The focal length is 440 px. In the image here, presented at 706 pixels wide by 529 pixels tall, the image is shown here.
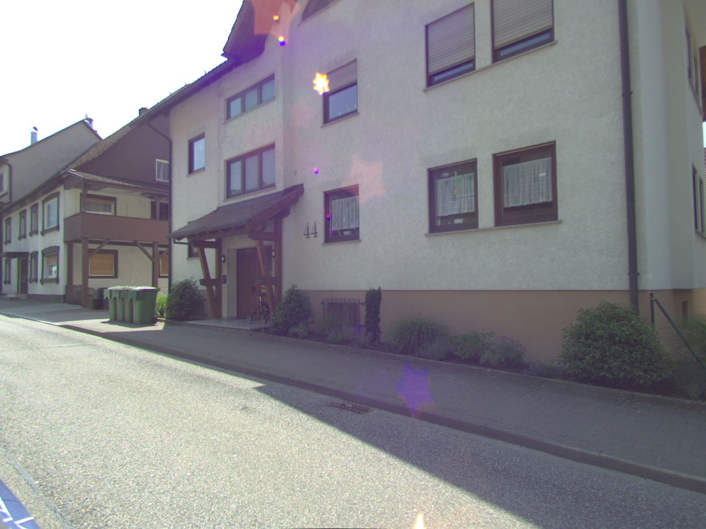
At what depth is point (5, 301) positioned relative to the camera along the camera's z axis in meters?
25.0

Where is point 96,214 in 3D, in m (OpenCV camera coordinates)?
(-13.14, -2.47, 22.10)

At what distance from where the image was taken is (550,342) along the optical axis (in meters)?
7.13

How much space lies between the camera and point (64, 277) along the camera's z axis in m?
20.7

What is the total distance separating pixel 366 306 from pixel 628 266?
4943mm

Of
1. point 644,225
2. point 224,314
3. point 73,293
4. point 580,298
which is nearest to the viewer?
point 644,225

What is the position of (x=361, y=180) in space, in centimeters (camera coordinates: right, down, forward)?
(18, -182, 980)

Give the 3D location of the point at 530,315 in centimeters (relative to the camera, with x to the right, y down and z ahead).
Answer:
(289, 82, 731)

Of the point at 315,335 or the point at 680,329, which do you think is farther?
the point at 315,335

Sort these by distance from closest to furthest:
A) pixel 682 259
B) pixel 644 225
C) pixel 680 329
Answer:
pixel 680 329 → pixel 644 225 → pixel 682 259

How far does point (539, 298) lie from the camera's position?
724 centimetres

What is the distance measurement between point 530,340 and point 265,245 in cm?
676

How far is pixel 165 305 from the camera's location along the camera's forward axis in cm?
1285

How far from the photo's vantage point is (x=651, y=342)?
540cm

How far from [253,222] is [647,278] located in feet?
24.2

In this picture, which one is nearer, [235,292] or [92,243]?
[235,292]

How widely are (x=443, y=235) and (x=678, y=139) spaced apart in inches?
180

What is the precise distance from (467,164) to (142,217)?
2050cm

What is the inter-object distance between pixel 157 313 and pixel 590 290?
41.3 ft

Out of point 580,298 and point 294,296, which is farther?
point 294,296

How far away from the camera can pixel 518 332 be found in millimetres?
7431

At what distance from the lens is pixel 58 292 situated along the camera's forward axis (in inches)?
826

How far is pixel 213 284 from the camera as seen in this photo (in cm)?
1275
